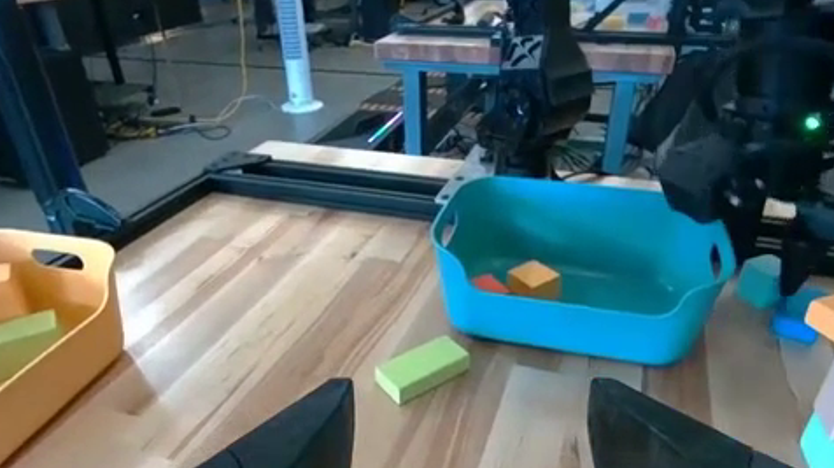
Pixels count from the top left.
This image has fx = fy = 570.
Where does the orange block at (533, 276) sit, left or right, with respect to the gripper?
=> Right
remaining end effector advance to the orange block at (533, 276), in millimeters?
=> 338 millimeters
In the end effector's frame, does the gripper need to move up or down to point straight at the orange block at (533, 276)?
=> Down
